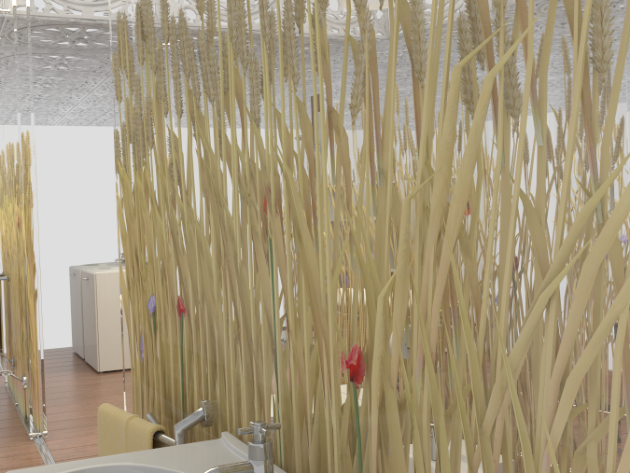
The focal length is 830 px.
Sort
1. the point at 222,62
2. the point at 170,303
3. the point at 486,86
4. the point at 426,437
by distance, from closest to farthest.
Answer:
the point at 486,86
the point at 426,437
the point at 222,62
the point at 170,303

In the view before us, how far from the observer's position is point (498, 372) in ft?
2.31

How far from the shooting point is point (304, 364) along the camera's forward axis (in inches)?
42.6

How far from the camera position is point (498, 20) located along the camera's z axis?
684 mm

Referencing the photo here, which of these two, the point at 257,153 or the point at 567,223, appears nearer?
the point at 567,223

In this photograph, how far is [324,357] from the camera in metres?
1.03

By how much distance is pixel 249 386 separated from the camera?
1.28 m

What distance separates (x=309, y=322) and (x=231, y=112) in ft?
1.35

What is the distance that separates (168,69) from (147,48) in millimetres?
187

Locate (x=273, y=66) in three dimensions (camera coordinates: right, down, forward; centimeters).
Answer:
(-6, -23, 114)

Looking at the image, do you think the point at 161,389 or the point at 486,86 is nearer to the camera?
the point at 486,86

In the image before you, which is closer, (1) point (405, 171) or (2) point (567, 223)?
(2) point (567, 223)

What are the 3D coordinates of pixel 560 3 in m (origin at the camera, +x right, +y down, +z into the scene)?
(0.18, -0.17, 0.62)

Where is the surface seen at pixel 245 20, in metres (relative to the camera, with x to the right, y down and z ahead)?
(-0.10, -0.32, 1.23)

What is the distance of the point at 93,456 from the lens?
13.9ft

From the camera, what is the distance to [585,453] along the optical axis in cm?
61

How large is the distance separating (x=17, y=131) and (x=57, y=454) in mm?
1764

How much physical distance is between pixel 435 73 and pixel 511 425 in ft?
1.07

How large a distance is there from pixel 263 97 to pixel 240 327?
370 mm

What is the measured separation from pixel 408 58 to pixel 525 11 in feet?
0.59

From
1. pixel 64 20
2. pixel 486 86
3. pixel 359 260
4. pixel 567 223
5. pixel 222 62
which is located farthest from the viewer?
pixel 64 20

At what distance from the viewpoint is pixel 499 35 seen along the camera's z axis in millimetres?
683

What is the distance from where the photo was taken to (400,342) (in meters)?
0.85
